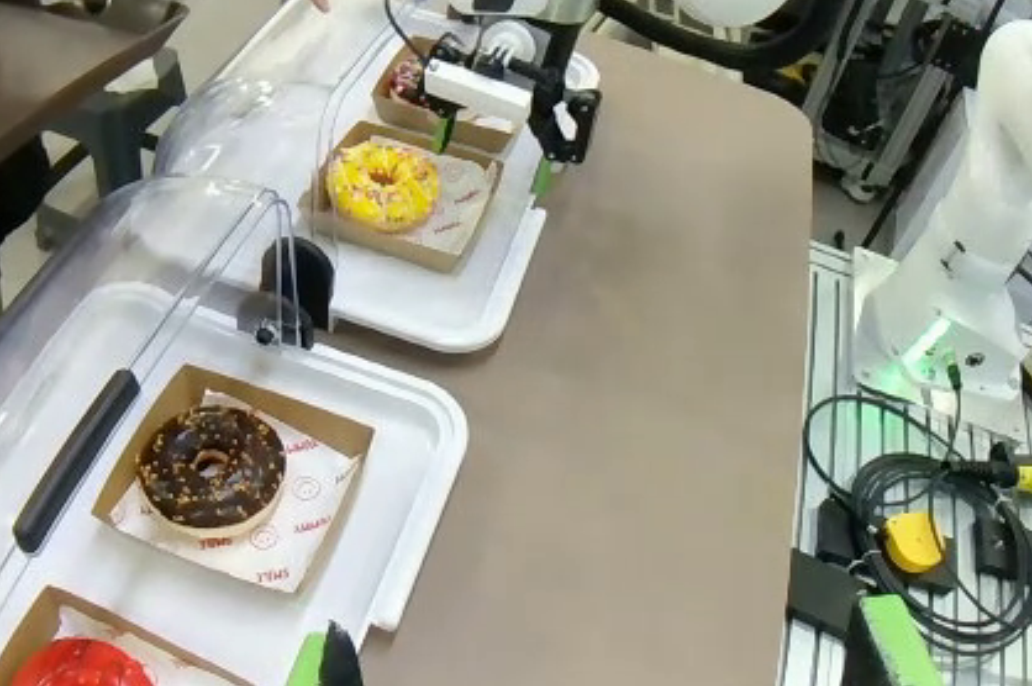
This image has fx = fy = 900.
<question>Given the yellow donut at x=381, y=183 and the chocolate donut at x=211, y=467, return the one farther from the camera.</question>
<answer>the yellow donut</answer>
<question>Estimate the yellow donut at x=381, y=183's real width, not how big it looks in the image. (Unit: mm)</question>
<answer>95mm</answer>
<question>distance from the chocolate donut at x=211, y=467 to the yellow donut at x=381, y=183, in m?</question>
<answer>0.301m</answer>
